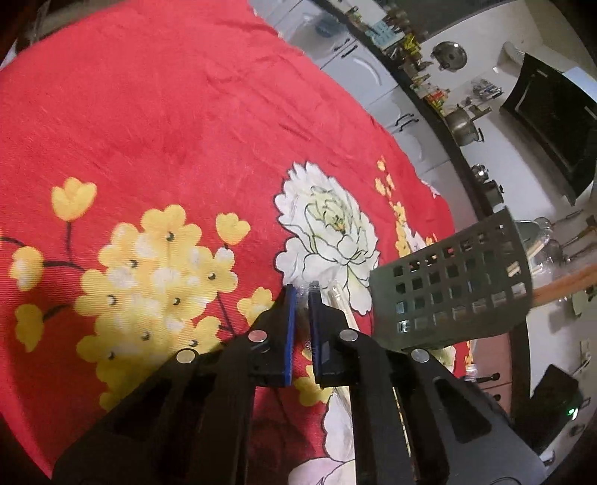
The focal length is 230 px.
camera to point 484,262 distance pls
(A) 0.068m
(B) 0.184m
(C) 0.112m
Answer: (C) 0.112m
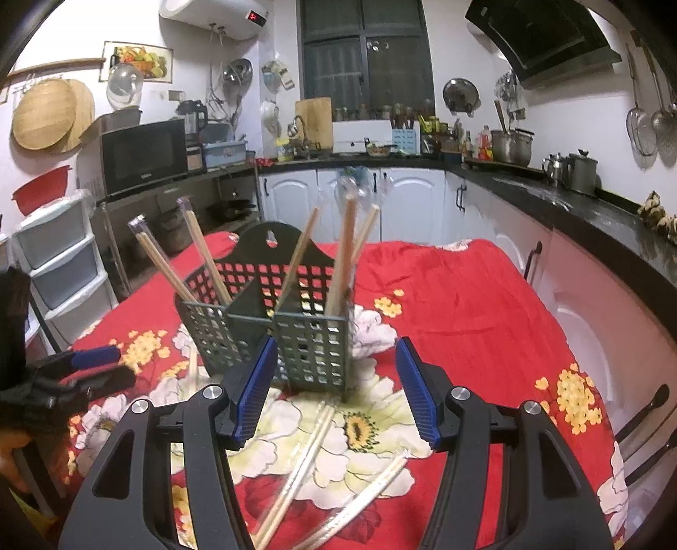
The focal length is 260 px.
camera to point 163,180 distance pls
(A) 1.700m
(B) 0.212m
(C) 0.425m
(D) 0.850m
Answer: (D) 0.850m
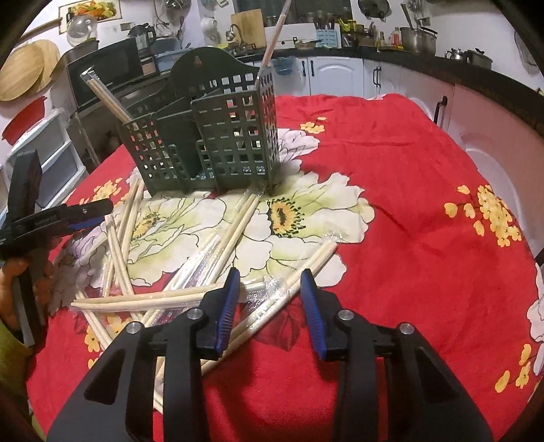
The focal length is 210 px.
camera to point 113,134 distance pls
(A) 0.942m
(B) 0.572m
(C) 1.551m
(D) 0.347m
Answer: (A) 0.942m
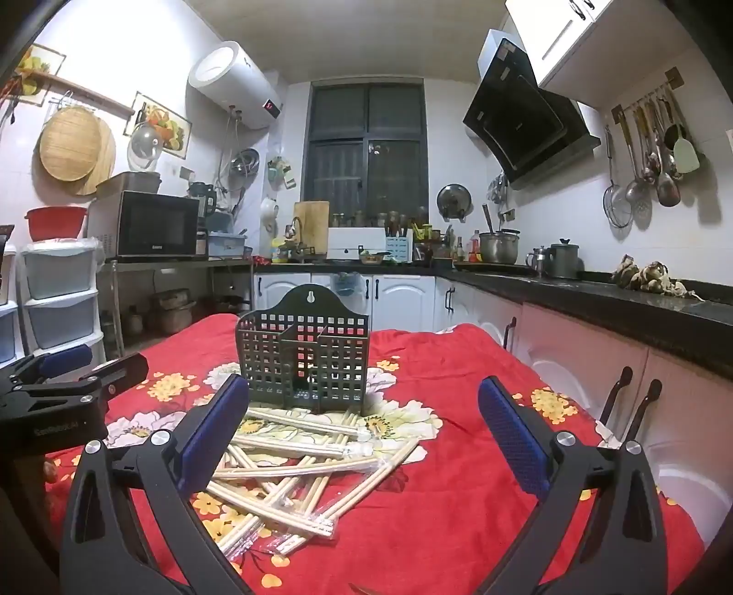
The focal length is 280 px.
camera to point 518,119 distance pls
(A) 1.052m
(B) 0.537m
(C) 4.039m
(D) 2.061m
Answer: (A) 1.052m
